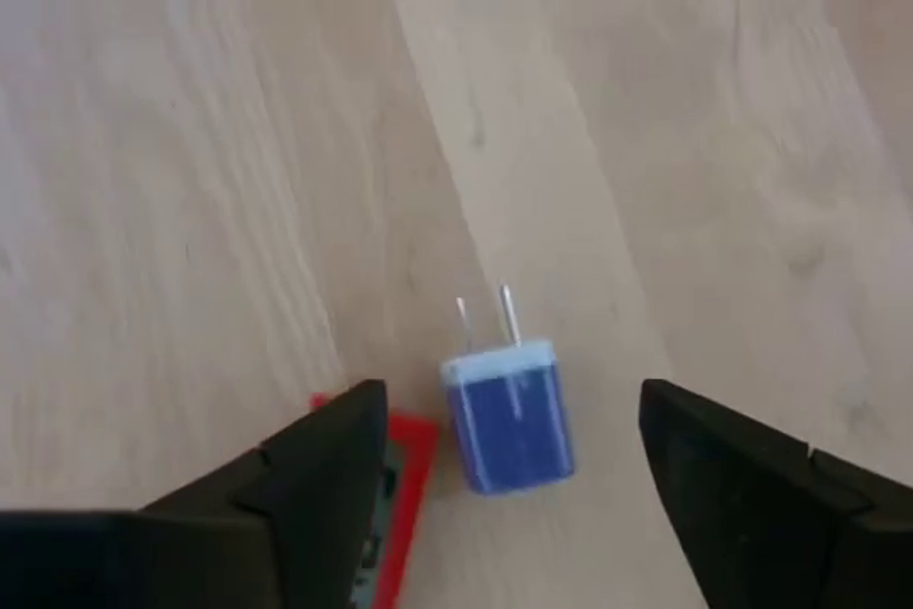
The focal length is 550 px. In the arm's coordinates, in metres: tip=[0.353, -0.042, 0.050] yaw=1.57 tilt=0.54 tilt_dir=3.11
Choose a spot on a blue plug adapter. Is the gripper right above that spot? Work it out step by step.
Blue plug adapter: pixel (506, 420)
Spot straight below the gripper: (500, 399)
Gap right in the picture: about 0.001 m
Gap up in the picture: about -0.006 m
Picture right, in the arm's axes = (cos(yaw), sin(yaw)) = (cos(1.57), sin(1.57)) = (0.001, 1.000)
Picture up, in the arm's axes = (-sin(yaw), cos(yaw)) = (-1.000, 0.001)
Move = gap right * picture right + gap up * picture up = 0.001 * (0.001, 1.000) + (-0.006) * (-1.000, 0.001) = (0.006, 0.001) m
Goal = tip + move = (0.353, -0.042) + (0.006, 0.001) = (0.359, -0.041) m
Length of the move = sqrt(0.006^2 + 0.001^2) = 0.006 m
Lined up (within 0.02 m)? 0.006 < 0.02, so yes
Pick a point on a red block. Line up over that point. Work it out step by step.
Red block: pixel (393, 506)
Spot straight below the gripper: (500, 399)
Gap right in the picture: about -0.027 m
Gap up in the picture: about -0.028 m
Picture right, in the arm's axes = (cos(yaw), sin(yaw)) = (cos(1.57), sin(1.57)) = (0.001, 1.000)
Picture up, in the arm's axes = (-sin(yaw), cos(yaw)) = (-1.000, 0.001)
Move = gap right * picture right + gap up * picture up = -0.027 * (0.001, 1.000) + (-0.028) * (-1.000, 0.001) = (0.028, -0.027) m
Goal = tip + move = (0.353, -0.042) + (0.028, -0.027) = (0.381, -0.069) m
Length of the move = sqrt(0.028^2 + (-0.027)^2) = 0.039 m
Lined up before the move (within 0.02 m)? 0.039 >= 0.02, so no
